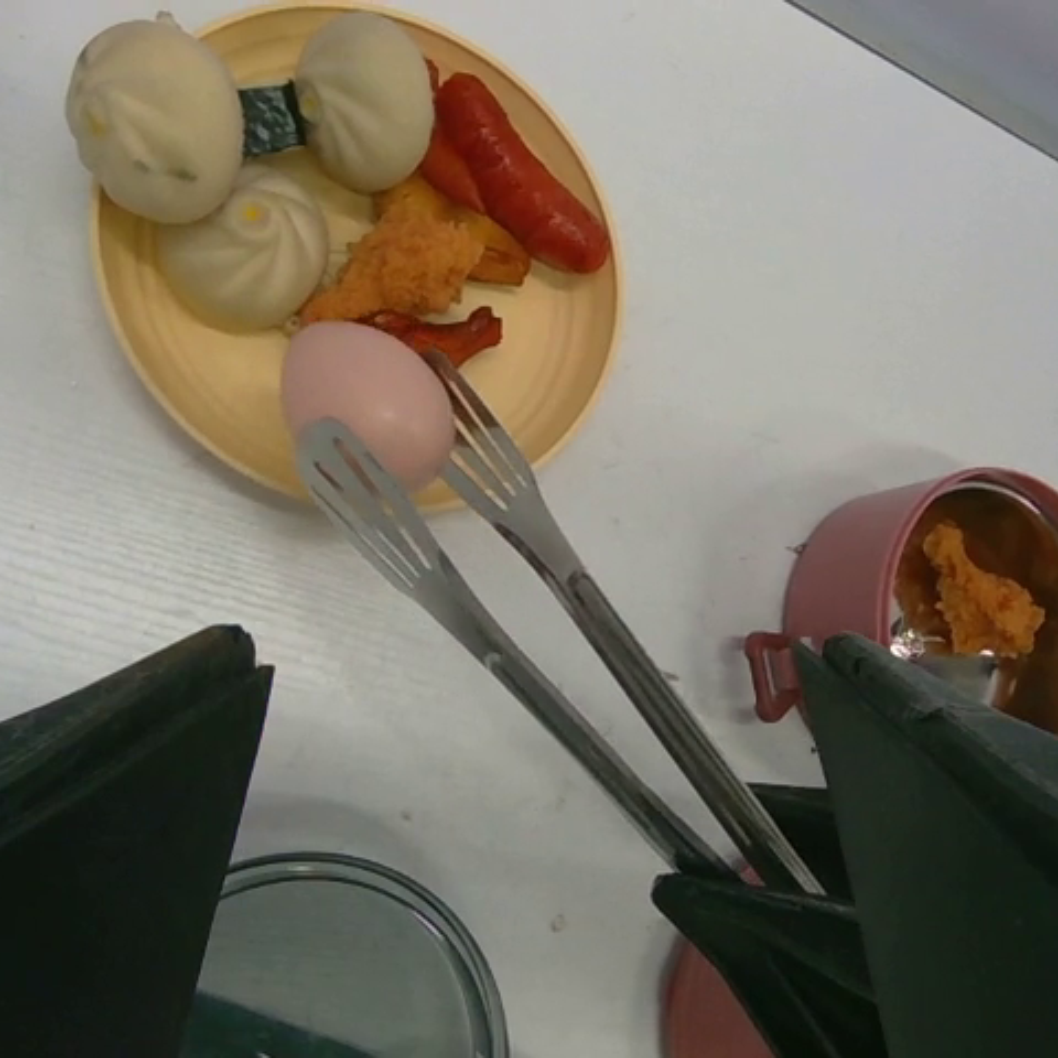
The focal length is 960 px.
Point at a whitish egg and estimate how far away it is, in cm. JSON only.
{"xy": [355, 375], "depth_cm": 27.6}
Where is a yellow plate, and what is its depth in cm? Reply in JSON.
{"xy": [206, 369], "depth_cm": 34.4}
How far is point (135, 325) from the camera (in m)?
0.324
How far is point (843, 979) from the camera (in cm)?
22.9
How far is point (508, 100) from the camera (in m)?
0.391
